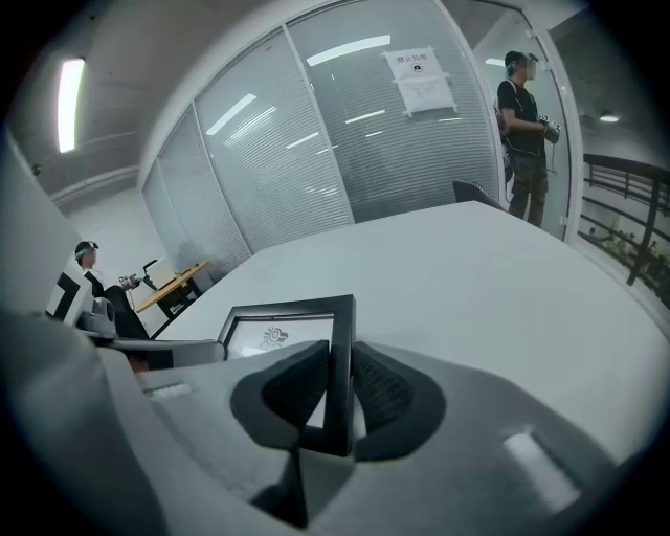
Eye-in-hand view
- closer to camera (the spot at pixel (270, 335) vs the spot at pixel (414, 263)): The spot at pixel (270, 335).
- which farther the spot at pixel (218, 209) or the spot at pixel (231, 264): The spot at pixel (231, 264).
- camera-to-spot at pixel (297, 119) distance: 90 cm.
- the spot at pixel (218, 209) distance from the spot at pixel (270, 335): 190 cm.
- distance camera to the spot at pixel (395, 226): 49 cm.
